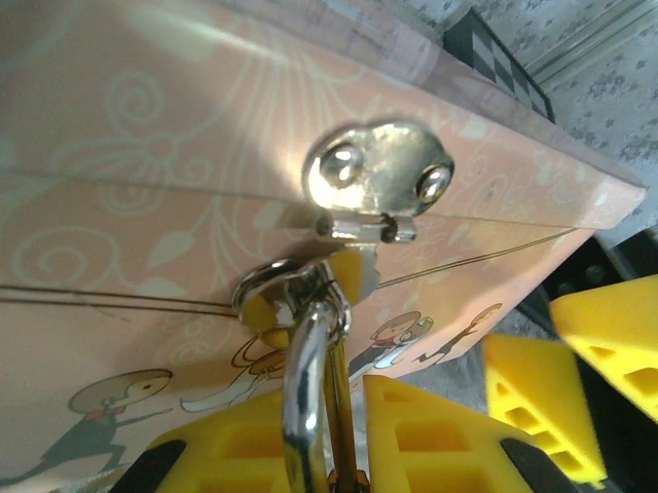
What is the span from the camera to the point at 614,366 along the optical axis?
0.373ft

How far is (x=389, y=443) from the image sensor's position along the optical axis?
0.204 feet

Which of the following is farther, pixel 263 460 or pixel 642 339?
pixel 642 339

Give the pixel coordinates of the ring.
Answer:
[270, 288]

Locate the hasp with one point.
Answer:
[377, 164]

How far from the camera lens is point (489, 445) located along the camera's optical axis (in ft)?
0.200

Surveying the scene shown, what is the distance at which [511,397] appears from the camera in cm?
14.3

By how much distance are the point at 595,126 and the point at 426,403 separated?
0.682 m

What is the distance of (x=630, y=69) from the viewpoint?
0.568m

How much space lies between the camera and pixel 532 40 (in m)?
0.585

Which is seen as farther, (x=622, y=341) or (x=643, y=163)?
(x=643, y=163)

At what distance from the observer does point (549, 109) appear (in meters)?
0.516

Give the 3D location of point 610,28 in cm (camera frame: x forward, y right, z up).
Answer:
(57.2, 40.6, 31.3)

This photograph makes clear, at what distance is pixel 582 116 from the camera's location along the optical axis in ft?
2.009

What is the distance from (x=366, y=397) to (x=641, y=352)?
80 millimetres

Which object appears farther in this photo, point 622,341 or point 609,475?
point 609,475

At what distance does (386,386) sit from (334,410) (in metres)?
0.015

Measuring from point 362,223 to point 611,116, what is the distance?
2.252 ft

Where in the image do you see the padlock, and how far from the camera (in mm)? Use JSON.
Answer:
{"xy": [302, 411], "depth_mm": 52}

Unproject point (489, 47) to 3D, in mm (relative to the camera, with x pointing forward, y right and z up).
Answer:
(456, 186, 227)
